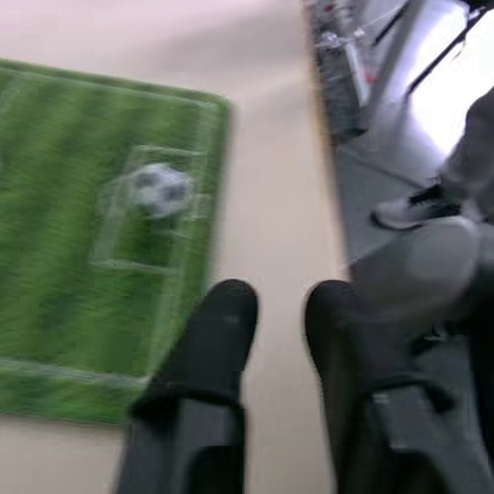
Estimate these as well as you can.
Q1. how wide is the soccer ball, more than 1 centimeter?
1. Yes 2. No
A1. 1. Yes

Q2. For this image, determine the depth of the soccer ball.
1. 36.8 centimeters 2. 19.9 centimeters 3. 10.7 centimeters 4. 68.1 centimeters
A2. 2. 19.9 centimeters

